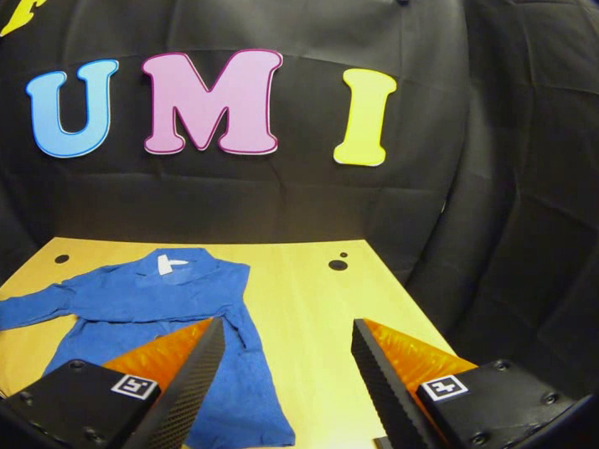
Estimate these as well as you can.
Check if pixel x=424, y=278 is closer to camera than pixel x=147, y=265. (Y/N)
N
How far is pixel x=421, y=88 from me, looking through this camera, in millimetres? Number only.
616
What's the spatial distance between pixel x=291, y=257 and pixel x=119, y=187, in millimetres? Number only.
560
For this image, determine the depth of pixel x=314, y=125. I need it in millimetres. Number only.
632
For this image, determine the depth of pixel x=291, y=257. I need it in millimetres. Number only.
773
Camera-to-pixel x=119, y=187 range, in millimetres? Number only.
628
